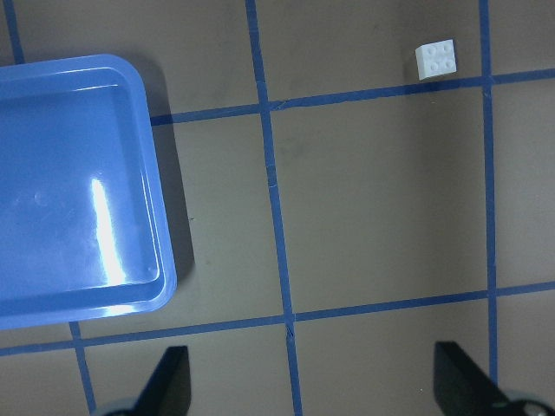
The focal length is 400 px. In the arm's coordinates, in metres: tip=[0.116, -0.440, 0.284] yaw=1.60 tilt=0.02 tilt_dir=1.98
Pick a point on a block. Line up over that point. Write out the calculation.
Block: at (436, 61)
Where the gripper would land: (285, 232)
Gap right in the image ~ 0.154 m
Gap up in the image ~ 0.175 m
Image right, in the arm's axes = (cos(yaw), sin(yaw)) = (cos(1.60), sin(1.60)) = (-0.029, 1.000)
Image up, in the arm's axes = (-sin(yaw), cos(yaw)) = (-1.000, -0.029)
Move = gap right * image right + gap up * image up = 0.154 * (-0.029, 1.000) + 0.175 * (-1.000, -0.029) = (-0.179, 0.149) m
Target = tip + move = (0.116, -0.440) + (-0.179, 0.149) = (-0.063, -0.291) m
Distance to move = sqrt((-0.179)**2 + 0.149**2) = 0.233 m
Lined up to begin with (within 0.02 m)? 0.233 >= 0.02, so no
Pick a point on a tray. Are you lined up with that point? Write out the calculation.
Tray: at (85, 246)
Where the gripper would land: (285, 232)
Gap right in the image ~ -0.223 m
Gap up in the image ~ -0.008 m
Image right, in the arm's axes = (cos(yaw), sin(yaw)) = (cos(1.60), sin(1.60)) = (-0.029, 1.000)
Image up, in the arm's axes = (-sin(yaw), cos(yaw)) = (-1.000, -0.029)
Move = gap right * image right + gap up * image up = -0.223 * (-0.029, 1.000) + (-0.008) * (-1.000, -0.029) = (0.014, -0.223) m
Target = tip + move = (0.116, -0.440) + (0.014, -0.223) = (0.130, -0.663) m
Distance to move = sqrt(0.014**2 + (-0.223)**2) = 0.223 m
Lined up (within 0.02 m)? 0.223 >= 0.02, so no
